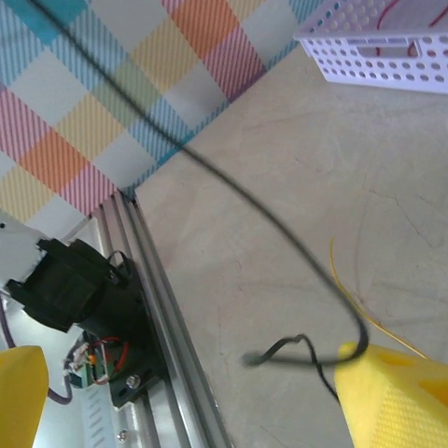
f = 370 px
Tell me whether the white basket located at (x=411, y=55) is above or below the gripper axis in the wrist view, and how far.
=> 0.065 m up
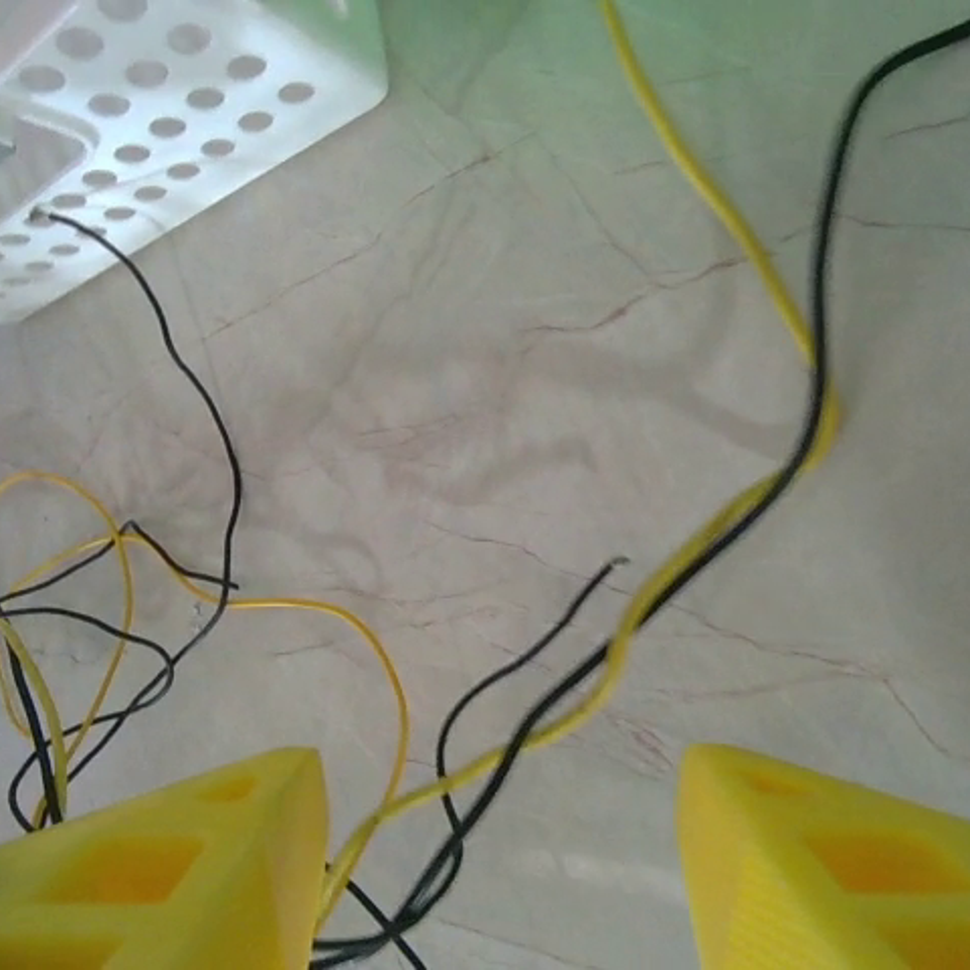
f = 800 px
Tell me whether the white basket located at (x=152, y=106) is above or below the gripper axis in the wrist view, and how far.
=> 0.071 m up
